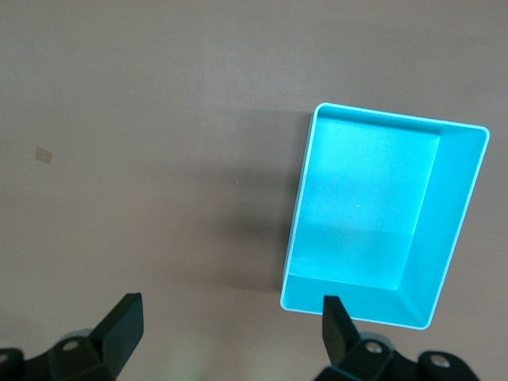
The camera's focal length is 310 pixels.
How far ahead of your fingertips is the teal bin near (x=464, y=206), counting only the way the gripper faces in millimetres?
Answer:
Along the gripper's pointing direction, the teal bin near (x=464, y=206) lies ahead of the fingertips by 269 mm.
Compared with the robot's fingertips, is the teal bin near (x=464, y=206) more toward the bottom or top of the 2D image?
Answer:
The teal bin near (x=464, y=206) is closer to the top edge than the robot's fingertips.
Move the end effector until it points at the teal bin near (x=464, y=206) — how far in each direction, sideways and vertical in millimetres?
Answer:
Lining up the fingers on the teal bin near (x=464, y=206) means moving them 310 mm to the right and 7 mm up.
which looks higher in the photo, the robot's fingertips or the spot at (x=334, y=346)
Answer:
The robot's fingertips are higher in the photo.
